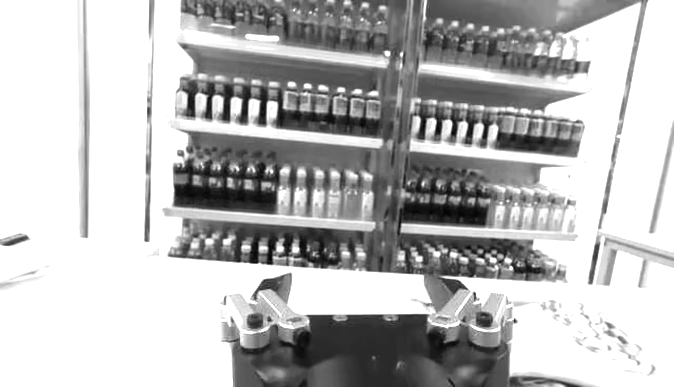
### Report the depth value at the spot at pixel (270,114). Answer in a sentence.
The spot at pixel (270,114) appears at a camera distance of 4.7 feet.

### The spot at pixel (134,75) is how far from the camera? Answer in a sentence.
The range from the camera to the spot at pixel (134,75) is 6.7 feet.

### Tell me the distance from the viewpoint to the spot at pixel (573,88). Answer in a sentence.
The spot at pixel (573,88) is at a depth of 5.2 feet.

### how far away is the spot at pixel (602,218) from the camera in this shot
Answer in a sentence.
Measured from the camera, the spot at pixel (602,218) is 5.0 feet away.

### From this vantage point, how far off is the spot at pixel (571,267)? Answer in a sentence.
The range from the camera to the spot at pixel (571,267) is 5.9 feet.

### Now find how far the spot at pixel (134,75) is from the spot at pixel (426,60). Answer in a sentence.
The vector from the spot at pixel (426,60) to the spot at pixel (134,75) has a length of 5.5 feet.

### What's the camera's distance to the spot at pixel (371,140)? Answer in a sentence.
In camera coordinates, the spot at pixel (371,140) has a depth of 4.9 feet.

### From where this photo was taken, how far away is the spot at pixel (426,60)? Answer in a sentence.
The z-distance from the camera to the spot at pixel (426,60) is 5.1 feet.

